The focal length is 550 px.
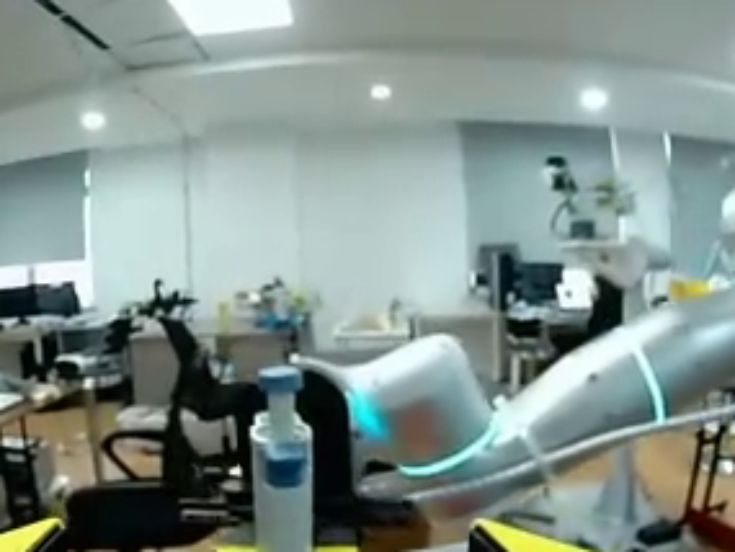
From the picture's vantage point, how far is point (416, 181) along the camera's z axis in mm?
5159

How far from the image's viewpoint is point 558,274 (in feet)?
16.50

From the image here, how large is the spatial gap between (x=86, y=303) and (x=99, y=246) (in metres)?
0.57

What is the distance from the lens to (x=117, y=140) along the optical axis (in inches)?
186.21

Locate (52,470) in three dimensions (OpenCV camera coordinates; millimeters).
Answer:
(-1647, 1030, 2426)

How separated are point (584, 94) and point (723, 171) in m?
2.43

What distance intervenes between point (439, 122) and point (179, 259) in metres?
2.80

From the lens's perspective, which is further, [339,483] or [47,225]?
[47,225]

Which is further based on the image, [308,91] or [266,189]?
[266,189]

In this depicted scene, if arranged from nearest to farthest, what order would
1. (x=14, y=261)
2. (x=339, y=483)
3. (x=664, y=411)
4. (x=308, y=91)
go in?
(x=339, y=483)
(x=664, y=411)
(x=308, y=91)
(x=14, y=261)

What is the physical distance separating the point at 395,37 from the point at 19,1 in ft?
7.35

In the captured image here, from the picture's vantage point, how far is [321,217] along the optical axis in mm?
5032

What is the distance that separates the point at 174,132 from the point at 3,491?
143.57 inches

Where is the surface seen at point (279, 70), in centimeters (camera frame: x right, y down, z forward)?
(-54.4, -139.3, 349.1)

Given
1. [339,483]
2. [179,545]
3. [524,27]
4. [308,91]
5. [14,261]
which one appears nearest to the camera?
[339,483]

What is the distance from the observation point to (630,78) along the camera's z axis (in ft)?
11.96

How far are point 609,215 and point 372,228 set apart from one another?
3.19 m

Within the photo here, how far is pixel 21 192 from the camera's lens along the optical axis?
15.349 ft

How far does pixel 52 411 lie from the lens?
396.5 centimetres

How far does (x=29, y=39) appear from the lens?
2.53 m

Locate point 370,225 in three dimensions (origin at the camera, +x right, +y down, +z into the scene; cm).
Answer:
(3.1, -46.5, 508.7)

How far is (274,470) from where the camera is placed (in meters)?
0.20
